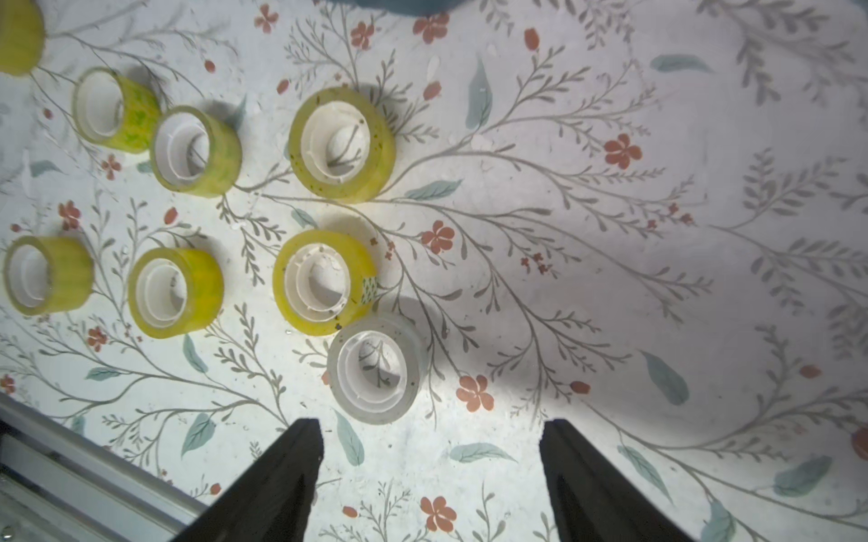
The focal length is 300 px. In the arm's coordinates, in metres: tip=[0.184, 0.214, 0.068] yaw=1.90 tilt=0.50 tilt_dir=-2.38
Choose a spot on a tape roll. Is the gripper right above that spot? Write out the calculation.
Tape roll: at (342, 140)
Where the gripper would land: (458, 372)
Gap right in the picture: about -0.062 m
Gap up in the picture: about 0.112 m
Picture right, in the arm's axes = (cos(yaw), sin(yaw)) = (cos(1.90), sin(1.90)) = (-0.323, 0.946)
Picture up, in the arm's axes = (-sin(yaw), cos(yaw)) = (-0.946, -0.323)
Move = gap right * picture right + gap up * picture up = -0.062 * (-0.323, 0.946) + 0.112 * (-0.946, -0.323) = (-0.086, -0.095) m
Target = tip + move = (0.184, 0.214) + (-0.086, -0.095) = (0.098, 0.119) m
Length of the move = sqrt((-0.086)^2 + (-0.095)^2) = 0.128 m
Lined up (within 0.02 m)? 0.128 >= 0.02, so no
